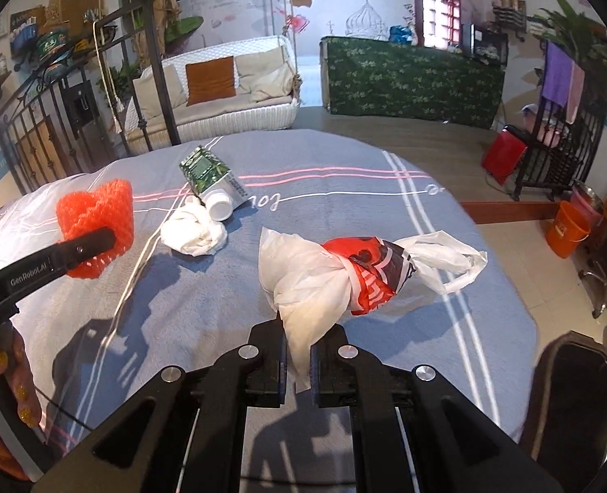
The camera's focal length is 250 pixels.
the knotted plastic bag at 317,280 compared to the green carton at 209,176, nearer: The knotted plastic bag
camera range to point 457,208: 0.259 metres
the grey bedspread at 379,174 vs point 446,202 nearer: Point 446,202
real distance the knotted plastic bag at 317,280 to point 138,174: 0.457 metres
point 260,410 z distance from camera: 0.129 metres
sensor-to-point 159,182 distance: 0.359 metres
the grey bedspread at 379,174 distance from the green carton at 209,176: 0.212 metres
